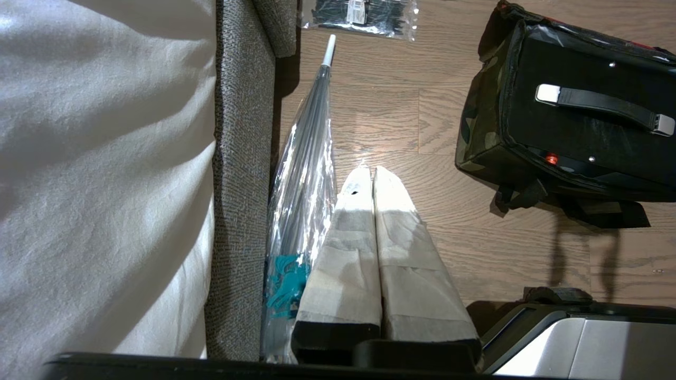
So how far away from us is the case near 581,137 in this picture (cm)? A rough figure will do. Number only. 49
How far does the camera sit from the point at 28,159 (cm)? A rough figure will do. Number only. 14
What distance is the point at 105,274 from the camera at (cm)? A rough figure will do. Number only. 17
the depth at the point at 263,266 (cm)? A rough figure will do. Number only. 50
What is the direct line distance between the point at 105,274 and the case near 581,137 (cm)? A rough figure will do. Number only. 58
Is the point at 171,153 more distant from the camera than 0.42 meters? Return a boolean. False
